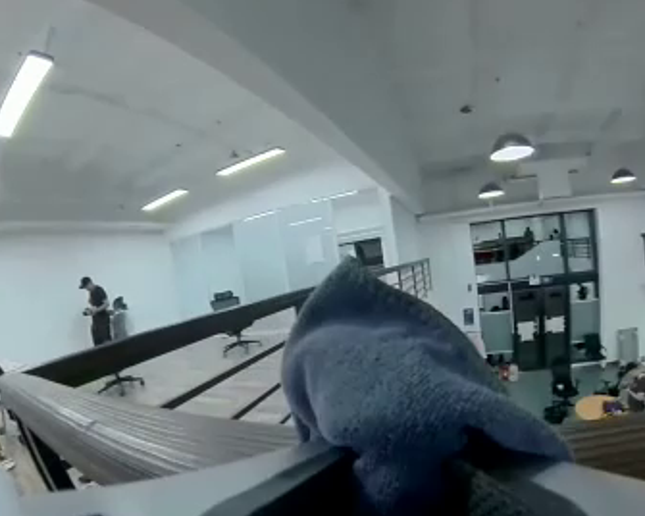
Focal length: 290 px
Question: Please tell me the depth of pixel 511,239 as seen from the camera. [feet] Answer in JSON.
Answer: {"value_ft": 23.4}

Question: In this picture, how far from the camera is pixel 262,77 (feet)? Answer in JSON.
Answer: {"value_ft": 5.3}

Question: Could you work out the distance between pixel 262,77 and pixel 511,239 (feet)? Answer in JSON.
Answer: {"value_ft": 25.9}

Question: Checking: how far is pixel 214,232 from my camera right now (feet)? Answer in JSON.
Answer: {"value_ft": 22.4}

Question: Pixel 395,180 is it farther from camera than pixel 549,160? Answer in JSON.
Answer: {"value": false}

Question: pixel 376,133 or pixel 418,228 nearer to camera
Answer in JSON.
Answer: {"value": "pixel 376,133"}

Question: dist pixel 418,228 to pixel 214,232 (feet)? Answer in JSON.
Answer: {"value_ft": 17.3}

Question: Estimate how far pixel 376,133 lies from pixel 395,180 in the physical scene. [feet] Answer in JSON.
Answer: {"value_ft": 3.6}

